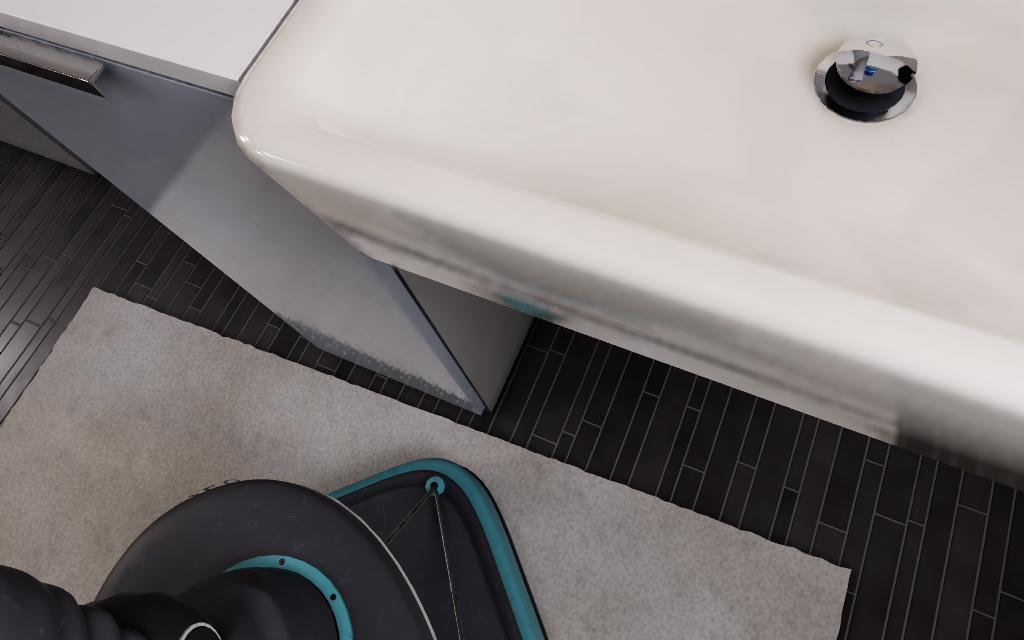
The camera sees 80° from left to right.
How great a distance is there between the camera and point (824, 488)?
3.110ft

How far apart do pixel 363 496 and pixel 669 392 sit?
1.725ft

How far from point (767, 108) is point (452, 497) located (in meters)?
0.652

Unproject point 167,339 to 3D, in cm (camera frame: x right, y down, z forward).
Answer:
(-67.3, 3.8, 118.4)

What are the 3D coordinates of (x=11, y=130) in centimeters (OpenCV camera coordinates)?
(-109.2, -41.4, 132.2)

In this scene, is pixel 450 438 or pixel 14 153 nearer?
pixel 450 438

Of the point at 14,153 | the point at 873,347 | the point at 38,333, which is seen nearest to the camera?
the point at 873,347

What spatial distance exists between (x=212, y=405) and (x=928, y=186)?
44.52 inches

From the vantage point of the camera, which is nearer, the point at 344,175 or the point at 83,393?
the point at 344,175

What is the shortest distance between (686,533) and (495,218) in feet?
2.709

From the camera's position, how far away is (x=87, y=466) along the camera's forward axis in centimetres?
110.5

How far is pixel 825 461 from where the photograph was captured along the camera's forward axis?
0.962 meters

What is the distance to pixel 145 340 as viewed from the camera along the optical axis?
3.903ft

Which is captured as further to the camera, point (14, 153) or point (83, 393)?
point (14, 153)

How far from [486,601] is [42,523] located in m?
0.852

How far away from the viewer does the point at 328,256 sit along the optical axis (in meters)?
0.535

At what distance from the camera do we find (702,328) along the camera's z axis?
0.257m

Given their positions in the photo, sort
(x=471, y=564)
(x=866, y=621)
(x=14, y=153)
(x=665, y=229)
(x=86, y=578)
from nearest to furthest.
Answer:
(x=665, y=229) < (x=471, y=564) < (x=866, y=621) < (x=86, y=578) < (x=14, y=153)

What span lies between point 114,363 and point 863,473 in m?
1.353

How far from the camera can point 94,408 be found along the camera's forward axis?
1.147 m

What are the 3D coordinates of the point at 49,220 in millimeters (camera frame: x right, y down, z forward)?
(-1030, -222, 1350)

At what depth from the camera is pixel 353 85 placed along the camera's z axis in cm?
32.5

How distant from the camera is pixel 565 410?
41.14 inches
